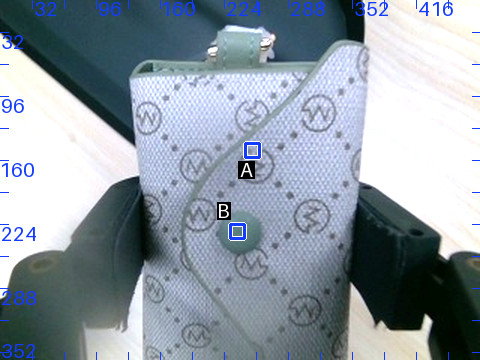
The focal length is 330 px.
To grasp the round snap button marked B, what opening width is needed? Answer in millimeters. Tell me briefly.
The physical width of the round snap button marked B comes out to 10 millimetres.
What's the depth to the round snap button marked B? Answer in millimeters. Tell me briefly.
The round snap button marked B is at a depth of 78 millimetres.
